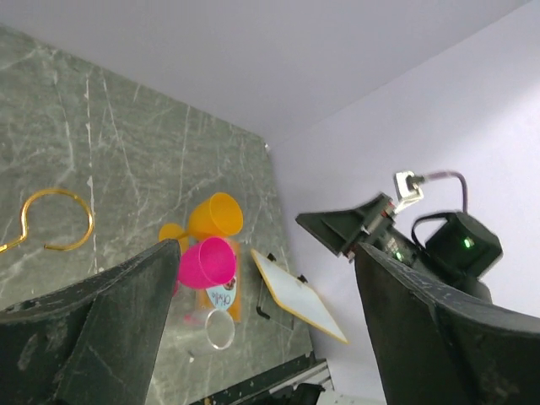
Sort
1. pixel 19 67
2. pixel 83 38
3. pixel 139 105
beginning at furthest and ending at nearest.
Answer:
1. pixel 139 105
2. pixel 83 38
3. pixel 19 67

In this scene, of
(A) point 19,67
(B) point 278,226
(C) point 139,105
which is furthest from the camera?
(B) point 278,226

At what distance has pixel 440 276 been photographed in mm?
424

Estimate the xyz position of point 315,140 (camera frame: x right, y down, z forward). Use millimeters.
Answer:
(153, -210, 1081)

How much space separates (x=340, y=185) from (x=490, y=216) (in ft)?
1.299

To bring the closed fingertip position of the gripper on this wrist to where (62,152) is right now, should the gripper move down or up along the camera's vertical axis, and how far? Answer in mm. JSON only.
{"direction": "up", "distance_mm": 112}

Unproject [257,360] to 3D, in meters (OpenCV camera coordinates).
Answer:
(-0.027, 0.364, 0.766)

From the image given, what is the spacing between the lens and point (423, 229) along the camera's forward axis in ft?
2.763

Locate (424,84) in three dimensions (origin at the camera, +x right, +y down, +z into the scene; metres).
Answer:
(0.423, -0.326, 0.890)

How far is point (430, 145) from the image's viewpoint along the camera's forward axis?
2.827 feet

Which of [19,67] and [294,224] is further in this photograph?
[294,224]

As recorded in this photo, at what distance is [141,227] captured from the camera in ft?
2.142

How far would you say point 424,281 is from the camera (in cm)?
9.6

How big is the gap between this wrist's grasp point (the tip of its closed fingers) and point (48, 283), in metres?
0.491

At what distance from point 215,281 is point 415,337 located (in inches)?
20.02

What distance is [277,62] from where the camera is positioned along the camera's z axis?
2.643 feet

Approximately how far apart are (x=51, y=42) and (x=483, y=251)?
32.13 inches

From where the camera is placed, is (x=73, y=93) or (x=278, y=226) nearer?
(x=73, y=93)

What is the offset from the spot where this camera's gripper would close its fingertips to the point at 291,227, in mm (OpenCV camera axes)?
(72, 56, 941)

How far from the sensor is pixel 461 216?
0.411 metres

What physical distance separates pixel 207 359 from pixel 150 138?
0.494m

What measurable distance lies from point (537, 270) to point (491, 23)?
0.599m

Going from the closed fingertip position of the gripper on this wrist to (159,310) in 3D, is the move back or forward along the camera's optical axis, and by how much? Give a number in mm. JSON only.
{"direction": "back", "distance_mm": 23}

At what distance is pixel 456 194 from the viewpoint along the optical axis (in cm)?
81.1

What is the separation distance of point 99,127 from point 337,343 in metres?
0.828

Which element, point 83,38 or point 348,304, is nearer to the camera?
point 83,38

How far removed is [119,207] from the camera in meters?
0.632
